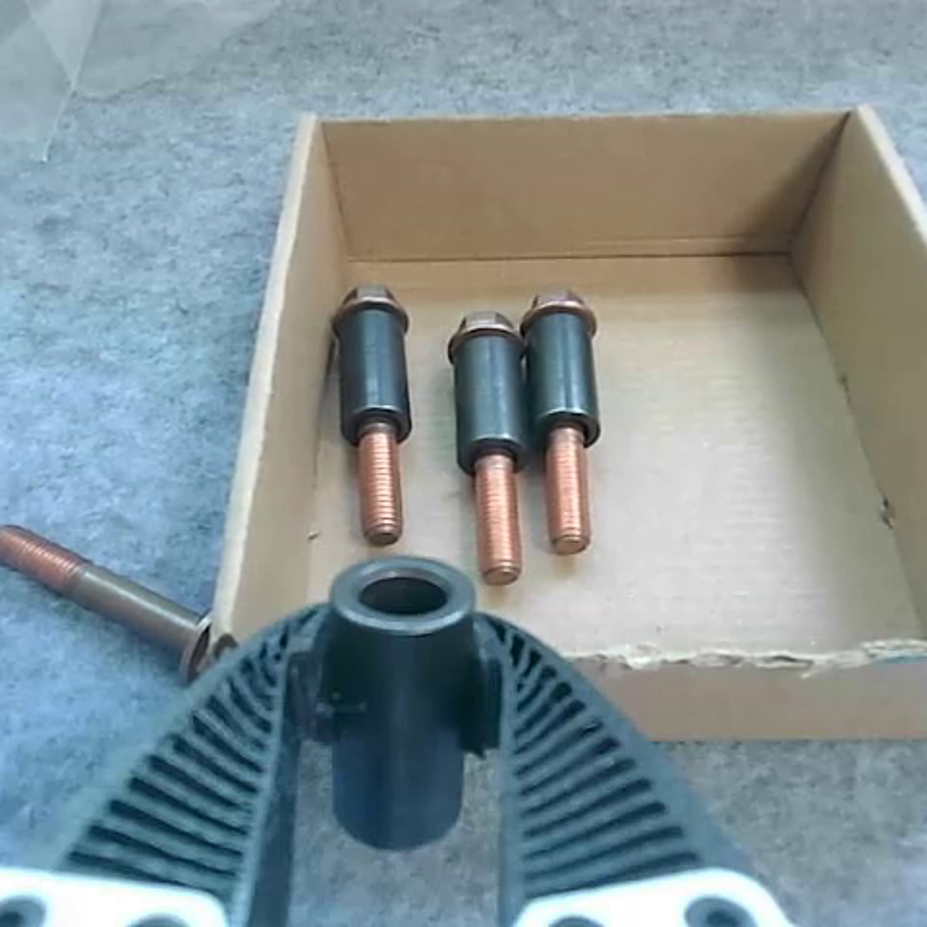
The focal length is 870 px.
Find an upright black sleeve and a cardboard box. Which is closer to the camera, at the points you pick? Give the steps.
Upright black sleeve: pixel (396, 763), depth: about 11.8 cm
Cardboard box: pixel (580, 184), depth: about 24.7 cm
Compare the depths: 11.8 < 24.7
Closer to the camera: upright black sleeve
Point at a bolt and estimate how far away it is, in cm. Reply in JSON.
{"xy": [99, 586], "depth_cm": 20.0}
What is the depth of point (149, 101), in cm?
32.7
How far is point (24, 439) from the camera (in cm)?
23.4
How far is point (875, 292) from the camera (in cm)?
21.8
